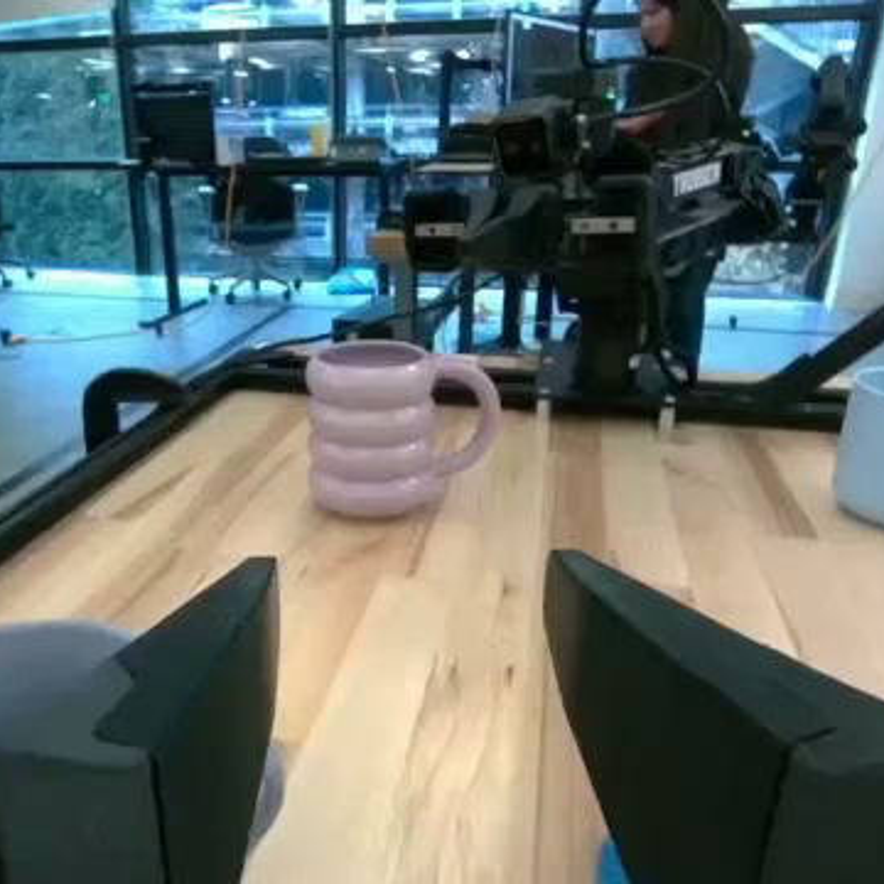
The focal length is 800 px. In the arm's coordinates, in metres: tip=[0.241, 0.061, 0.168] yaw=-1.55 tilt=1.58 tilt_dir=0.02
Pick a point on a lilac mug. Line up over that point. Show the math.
Lilac mug: at (379, 467)
Going straight down, the gripper lands: below the image
Offset right in the image ≈ 0.017 m
Offset up in the image ≈ 0.393 m
Image right, in the arm's axes = (cos(yaw), sin(yaw)) = (cos(-1.55), sin(-1.55)) = (0.021, -1.000)
Image up, in the arm's axes = (-sin(yaw), cos(yaw)) = (1.000, 0.021)
Move = offset right × image right + offset up × image up = 0.017 × (0.021, -1.000) + 0.393 × (1.000, 0.021) = (0.393, -0.009) m
Target = tip + move = (0.241, 0.061) + (0.393, -0.009) = (0.634, 0.052) m
Length of the move = √(0.393² + (-0.009)²) = 0.393 m
Lined up to begin with (within 0.02 m)? 0.393 ≥ 0.02, so no
